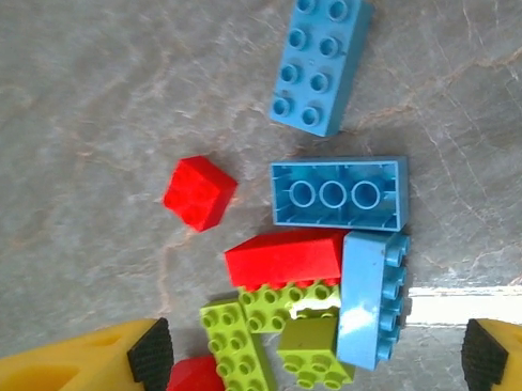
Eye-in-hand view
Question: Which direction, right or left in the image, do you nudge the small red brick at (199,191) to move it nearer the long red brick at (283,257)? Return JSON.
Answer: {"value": "right"}

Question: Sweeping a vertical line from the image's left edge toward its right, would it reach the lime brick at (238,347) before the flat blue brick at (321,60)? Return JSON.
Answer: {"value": "yes"}

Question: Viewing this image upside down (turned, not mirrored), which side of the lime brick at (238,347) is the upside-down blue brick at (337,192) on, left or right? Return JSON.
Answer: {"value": "left"}

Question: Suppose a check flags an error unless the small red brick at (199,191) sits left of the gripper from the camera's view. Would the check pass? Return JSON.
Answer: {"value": "yes"}

